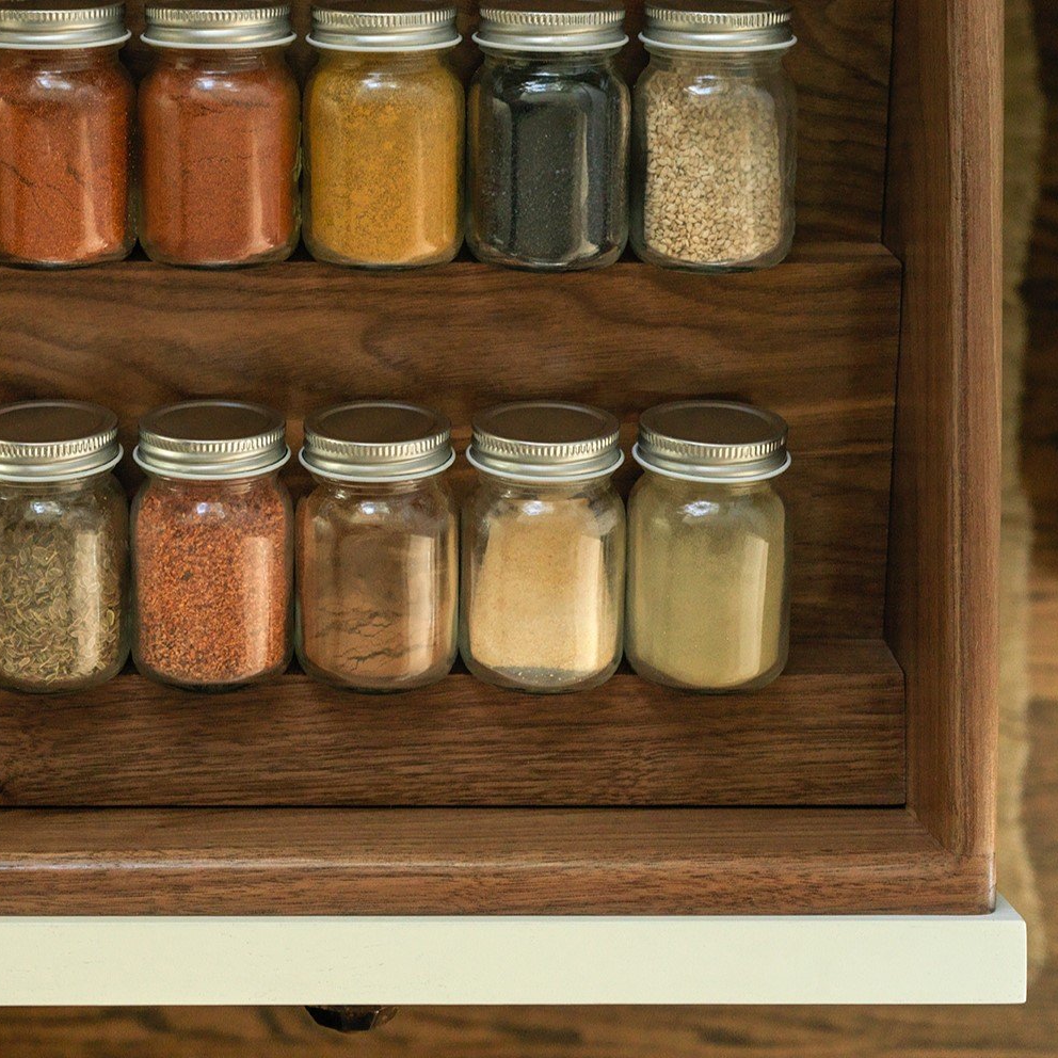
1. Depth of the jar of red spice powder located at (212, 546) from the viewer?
Approximately 0.835 meters
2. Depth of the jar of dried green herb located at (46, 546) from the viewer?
Approximately 0.839 meters
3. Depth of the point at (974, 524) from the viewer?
Approximately 0.821 meters
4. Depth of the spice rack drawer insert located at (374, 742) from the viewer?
Approximately 0.879 meters
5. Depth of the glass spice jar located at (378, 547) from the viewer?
Approximately 0.846 meters
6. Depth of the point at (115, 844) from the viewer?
Approximately 0.843 meters
